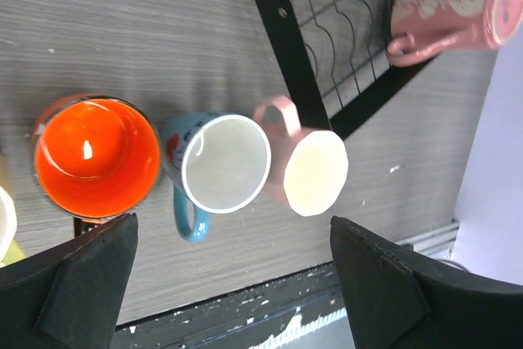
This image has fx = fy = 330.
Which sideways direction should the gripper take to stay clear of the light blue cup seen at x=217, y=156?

right

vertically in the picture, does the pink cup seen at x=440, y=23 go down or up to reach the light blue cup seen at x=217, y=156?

down

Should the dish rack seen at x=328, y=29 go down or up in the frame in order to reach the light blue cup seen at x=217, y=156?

down

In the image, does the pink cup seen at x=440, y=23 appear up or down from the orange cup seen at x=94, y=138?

up

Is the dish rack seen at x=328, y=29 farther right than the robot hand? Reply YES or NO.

YES

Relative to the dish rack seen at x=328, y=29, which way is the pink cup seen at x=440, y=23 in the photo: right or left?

right

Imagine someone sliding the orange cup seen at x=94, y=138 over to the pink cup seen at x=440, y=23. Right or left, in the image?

right

